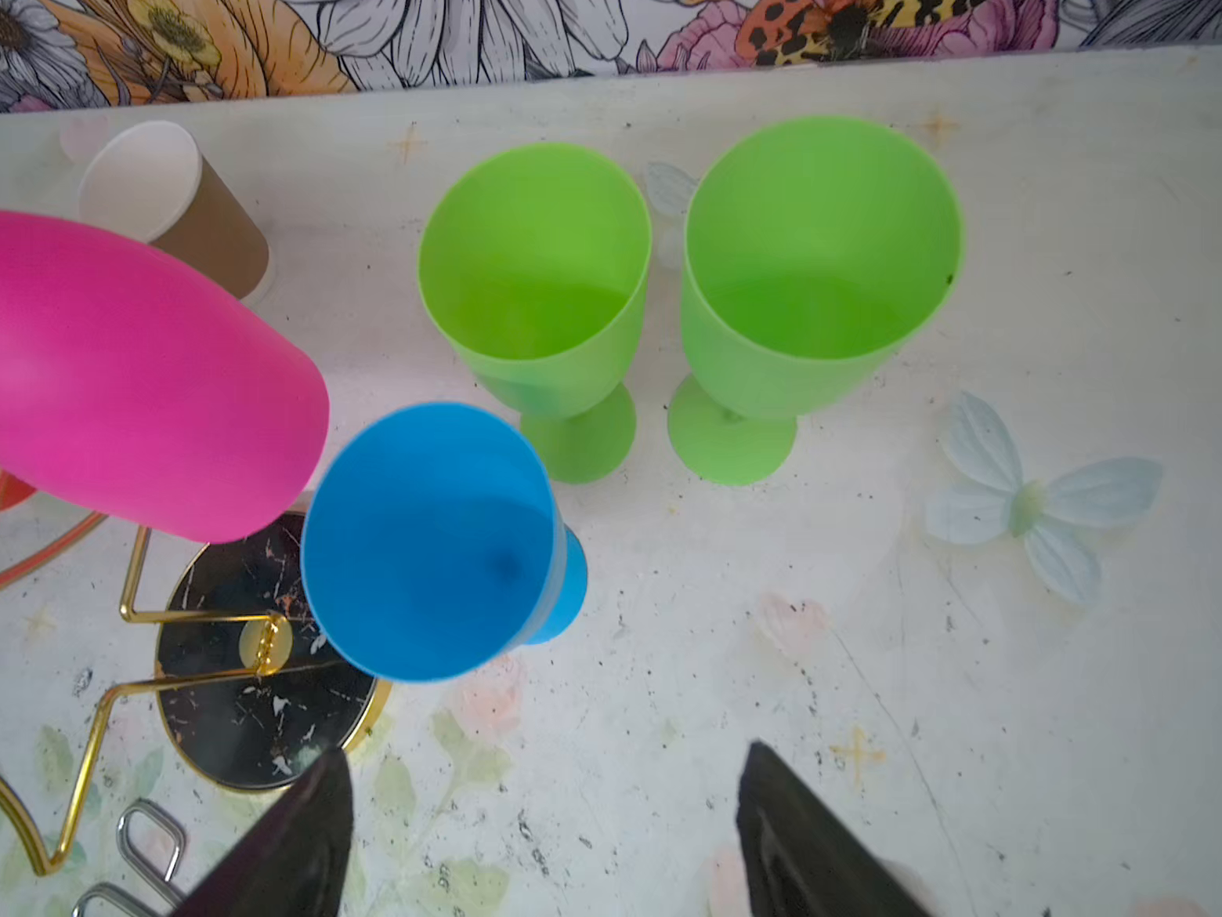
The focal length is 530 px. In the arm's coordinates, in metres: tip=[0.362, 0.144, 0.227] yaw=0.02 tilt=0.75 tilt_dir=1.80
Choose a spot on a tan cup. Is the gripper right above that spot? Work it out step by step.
Tan cup: at (155, 193)
Spot straight below the gripper: (611, 671)
Error right in the picture ≈ -0.274 m
Error up in the picture ≈ 0.274 m
Picture right, in the arm's axes = (cos(yaw), sin(yaw)) = (cos(0.02), sin(0.02)) = (1.000, 0.020)
Picture up, in the arm's axes = (-sin(yaw), cos(yaw)) = (-0.020, 1.000)
Move = error right × picture right + error up × picture up = -0.274 × (1.000, 0.020) + 0.274 × (-0.020, 1.000) = (-0.279, 0.269) m
Goal = tip + move = (0.362, 0.144) + (-0.279, 0.269) = (0.083, 0.413) m
Length of the move = √((-0.279)² + 0.269²) = 0.388 m
Lined up (within 0.02 m)? 0.388 ≥ 0.02, so no
